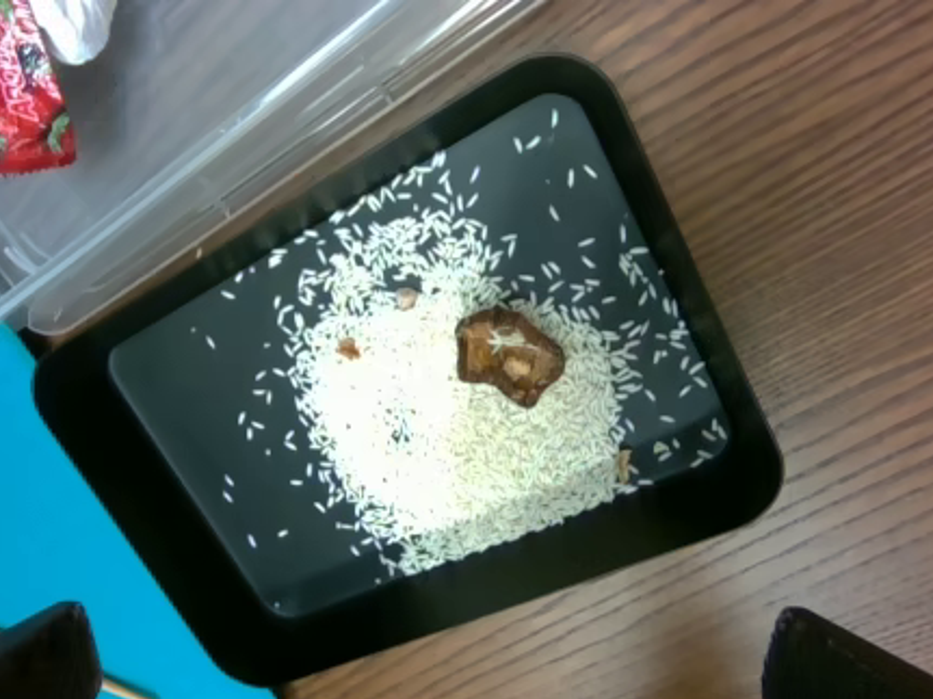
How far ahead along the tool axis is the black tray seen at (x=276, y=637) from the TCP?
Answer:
204 millimeters.
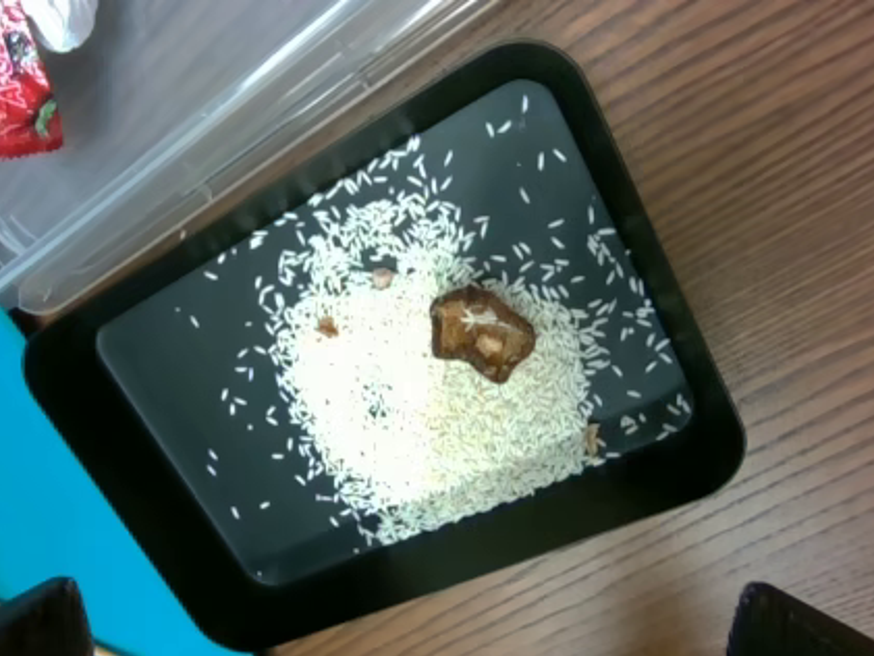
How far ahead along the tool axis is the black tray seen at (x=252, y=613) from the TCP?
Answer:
199 millimeters.
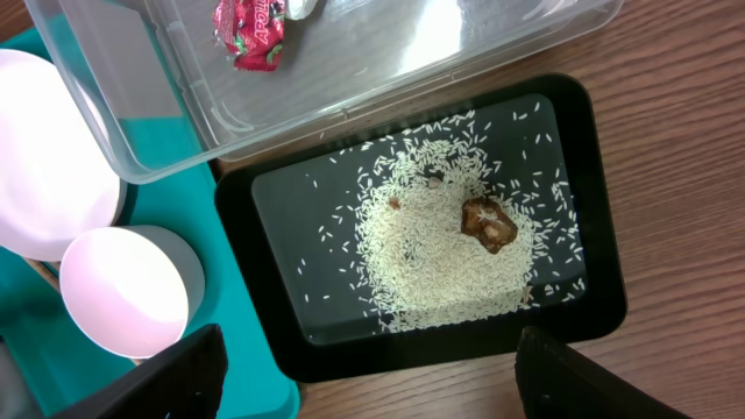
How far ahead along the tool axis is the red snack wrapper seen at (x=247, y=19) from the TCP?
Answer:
196 millimeters.
